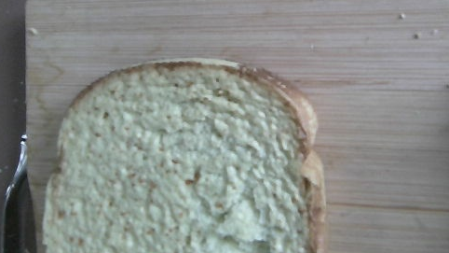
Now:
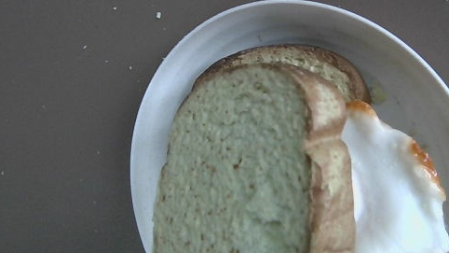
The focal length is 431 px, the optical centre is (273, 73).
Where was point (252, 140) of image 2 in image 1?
moved
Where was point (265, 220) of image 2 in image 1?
moved
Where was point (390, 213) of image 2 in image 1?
out of view
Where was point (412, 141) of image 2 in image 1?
out of view
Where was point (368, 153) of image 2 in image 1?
out of view
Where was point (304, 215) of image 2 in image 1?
moved
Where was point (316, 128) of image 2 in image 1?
moved
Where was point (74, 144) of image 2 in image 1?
out of view
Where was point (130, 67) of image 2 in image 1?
out of view
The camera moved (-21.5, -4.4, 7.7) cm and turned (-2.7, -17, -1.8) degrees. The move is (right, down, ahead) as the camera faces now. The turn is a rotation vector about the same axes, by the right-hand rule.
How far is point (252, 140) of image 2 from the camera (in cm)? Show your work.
Match in image 1: it moved, so can't triangulate
Estimated depth ≈ 14.4 cm
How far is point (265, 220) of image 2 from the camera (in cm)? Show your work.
Match in image 1: it moved, so can't triangulate
Estimated depth ≈ 13.7 cm
